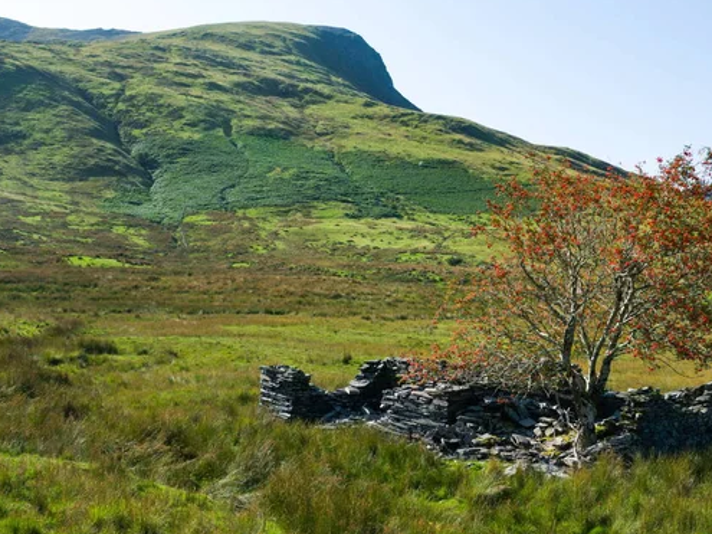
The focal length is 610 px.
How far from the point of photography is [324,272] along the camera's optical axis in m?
79.0

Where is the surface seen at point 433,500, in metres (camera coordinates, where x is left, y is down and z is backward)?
(-1.37, 4.11, -10.72)

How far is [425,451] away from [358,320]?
3030 cm

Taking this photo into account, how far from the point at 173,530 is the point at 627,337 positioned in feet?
33.7

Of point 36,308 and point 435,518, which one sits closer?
point 435,518

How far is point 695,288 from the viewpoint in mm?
12711

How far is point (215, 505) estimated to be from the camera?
28.2ft

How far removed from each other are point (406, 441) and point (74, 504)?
7197 millimetres

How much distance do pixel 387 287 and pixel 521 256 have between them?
5276cm

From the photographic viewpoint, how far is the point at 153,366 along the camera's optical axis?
2361 centimetres

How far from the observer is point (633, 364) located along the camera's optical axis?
29.9 meters

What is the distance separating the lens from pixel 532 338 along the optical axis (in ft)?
47.1

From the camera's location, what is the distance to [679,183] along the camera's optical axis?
13.0 m

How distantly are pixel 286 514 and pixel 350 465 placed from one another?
3131 millimetres

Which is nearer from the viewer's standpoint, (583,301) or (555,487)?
(555,487)

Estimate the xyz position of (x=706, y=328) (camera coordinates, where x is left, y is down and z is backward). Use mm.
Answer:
(-7442, 1314, -12685)

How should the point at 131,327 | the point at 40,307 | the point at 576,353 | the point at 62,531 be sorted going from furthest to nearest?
the point at 40,307 > the point at 131,327 > the point at 576,353 > the point at 62,531

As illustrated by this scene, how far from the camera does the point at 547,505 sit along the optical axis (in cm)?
996

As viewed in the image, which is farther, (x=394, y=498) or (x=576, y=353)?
(x=576, y=353)

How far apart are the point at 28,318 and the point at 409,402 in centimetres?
2514

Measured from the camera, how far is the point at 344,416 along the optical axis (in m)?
17.2

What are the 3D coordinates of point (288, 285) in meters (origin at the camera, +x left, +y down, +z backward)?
(6.57, 1.84, -59.91)

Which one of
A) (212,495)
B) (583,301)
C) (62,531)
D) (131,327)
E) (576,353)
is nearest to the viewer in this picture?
(62,531)
